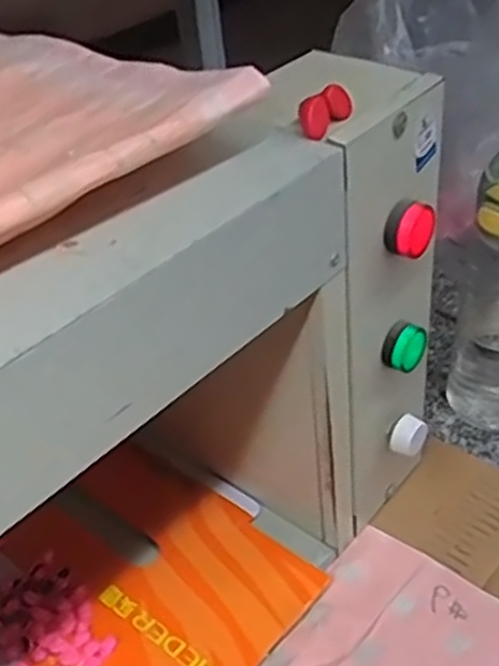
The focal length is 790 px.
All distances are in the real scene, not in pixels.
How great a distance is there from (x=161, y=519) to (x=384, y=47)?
1.675ft

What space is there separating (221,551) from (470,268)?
386 mm

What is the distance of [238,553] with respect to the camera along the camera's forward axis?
0.507 m

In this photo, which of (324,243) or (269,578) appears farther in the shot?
(269,578)

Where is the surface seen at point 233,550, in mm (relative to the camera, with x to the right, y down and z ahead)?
(-10, 142, 509)

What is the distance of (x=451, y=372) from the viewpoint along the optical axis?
0.629 metres

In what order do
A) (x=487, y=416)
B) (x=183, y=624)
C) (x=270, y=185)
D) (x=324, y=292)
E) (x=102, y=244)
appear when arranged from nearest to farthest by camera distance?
1. (x=102, y=244)
2. (x=270, y=185)
3. (x=324, y=292)
4. (x=183, y=624)
5. (x=487, y=416)

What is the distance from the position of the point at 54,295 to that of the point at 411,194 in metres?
0.209

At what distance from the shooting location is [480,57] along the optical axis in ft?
2.836

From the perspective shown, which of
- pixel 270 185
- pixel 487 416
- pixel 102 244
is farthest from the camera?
pixel 487 416

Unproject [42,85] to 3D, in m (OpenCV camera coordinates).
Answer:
(-0.096, -0.115, 0.397)

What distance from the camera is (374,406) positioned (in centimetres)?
49.7

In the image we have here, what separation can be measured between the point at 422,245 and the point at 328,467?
0.142m

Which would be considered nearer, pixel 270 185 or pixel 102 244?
pixel 102 244

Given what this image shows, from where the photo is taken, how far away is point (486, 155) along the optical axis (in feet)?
2.330

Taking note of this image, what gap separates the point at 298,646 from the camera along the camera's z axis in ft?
1.530

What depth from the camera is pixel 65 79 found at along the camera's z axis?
400mm

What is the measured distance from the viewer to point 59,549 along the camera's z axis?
51.8 cm

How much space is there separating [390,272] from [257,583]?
0.209 meters

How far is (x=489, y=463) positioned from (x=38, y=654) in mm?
335

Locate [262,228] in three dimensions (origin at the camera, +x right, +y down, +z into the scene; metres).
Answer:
(0.006, -0.044, 0.344)

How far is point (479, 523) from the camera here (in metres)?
0.525

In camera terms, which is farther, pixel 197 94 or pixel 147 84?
pixel 147 84
